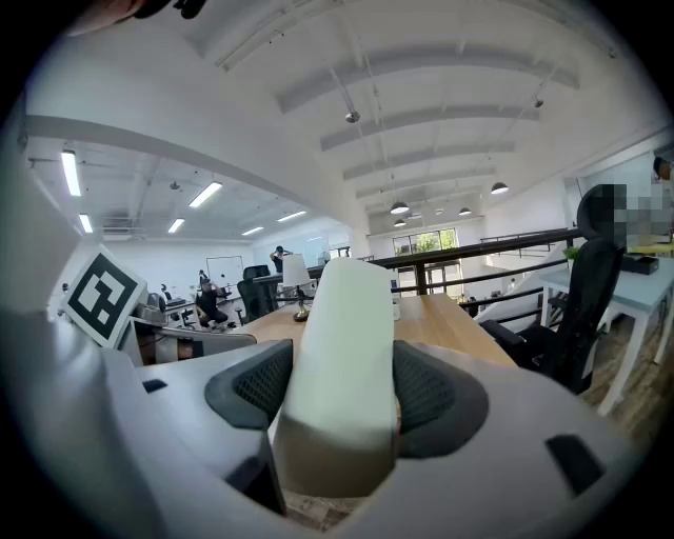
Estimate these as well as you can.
- depth at the surface at (408, 191) (m): 5.13
- depth at the surface at (295, 213) (m): 5.51
- depth at the surface at (286, 234) (m): 6.17
